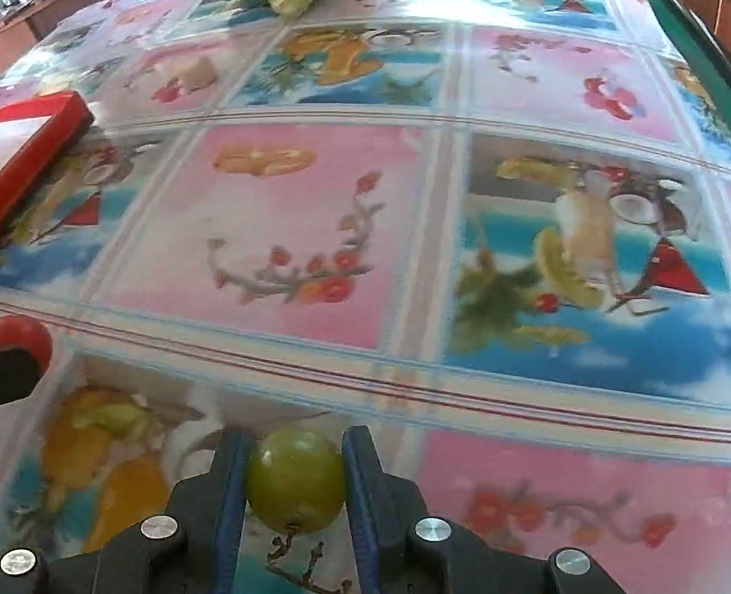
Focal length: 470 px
Judging by depth only, is the green fruit near x=295, y=477 nearer to the viewer than the spot at pixel x=619, y=79? Return a boolean. -> True
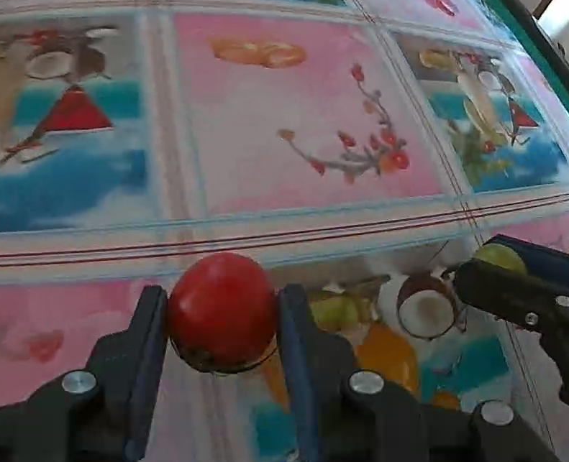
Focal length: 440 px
Judging by depth only, is the worktop near x=298, y=91 nearer to the viewer than the spot at pixel x=213, y=370? Return a boolean. -> False
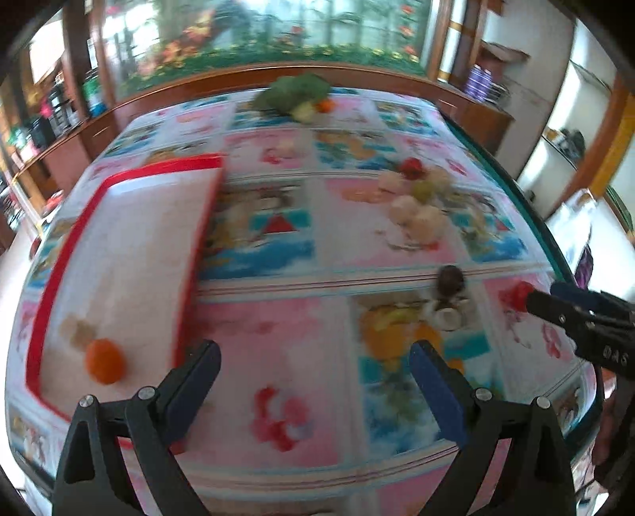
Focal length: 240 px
Judging by depth only, is the spot at pixel x=276, y=255 nearer to the viewer than the spot at pixel x=237, y=337? Return a boolean. -> False
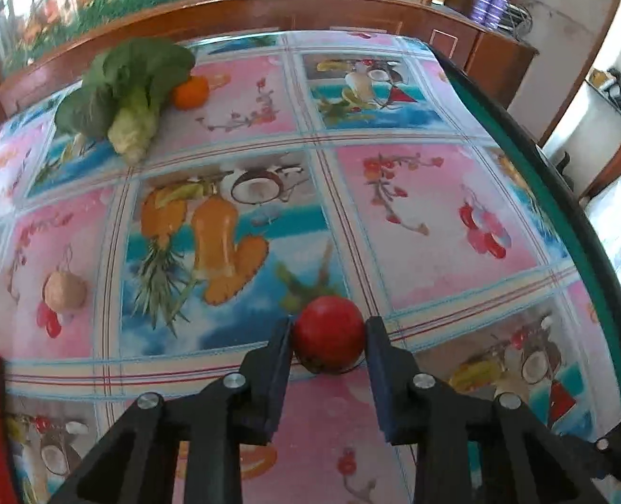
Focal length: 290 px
Judging by depth only, is the wooden counter near x=283, y=14 nearer to the viewer than the spot at pixel x=322, y=406? Return a boolean. -> False
